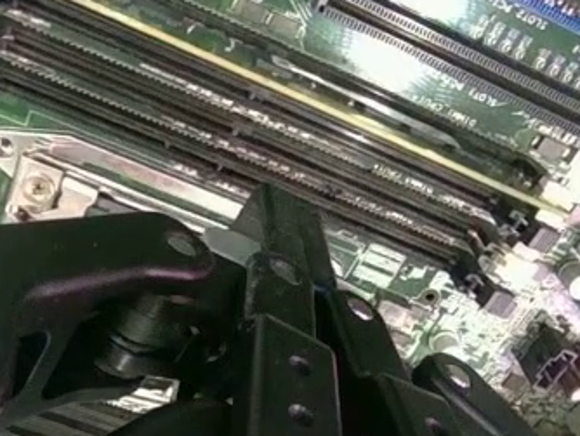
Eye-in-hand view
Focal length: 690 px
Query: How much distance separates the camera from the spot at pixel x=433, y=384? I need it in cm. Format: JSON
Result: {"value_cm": 12.0}
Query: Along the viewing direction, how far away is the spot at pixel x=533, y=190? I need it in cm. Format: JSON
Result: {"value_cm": 17.4}
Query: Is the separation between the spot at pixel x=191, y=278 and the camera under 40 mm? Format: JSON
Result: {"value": false}
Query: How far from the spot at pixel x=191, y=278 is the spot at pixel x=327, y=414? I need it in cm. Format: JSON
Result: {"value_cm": 3.4}
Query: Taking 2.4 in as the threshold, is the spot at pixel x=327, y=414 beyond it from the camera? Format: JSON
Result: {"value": true}
